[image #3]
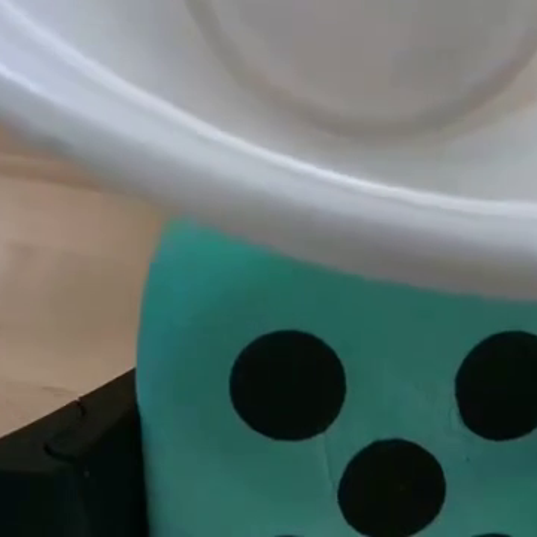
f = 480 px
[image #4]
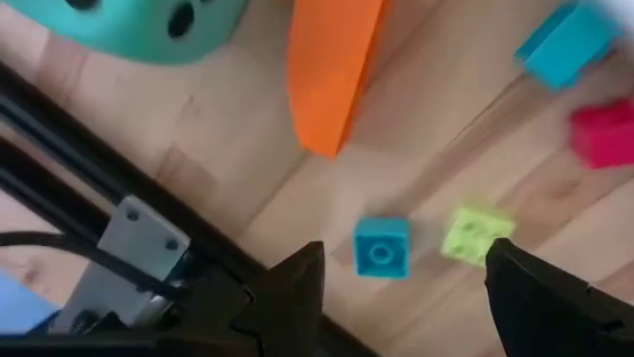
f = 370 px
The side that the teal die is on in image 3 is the right.
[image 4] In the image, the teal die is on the left.
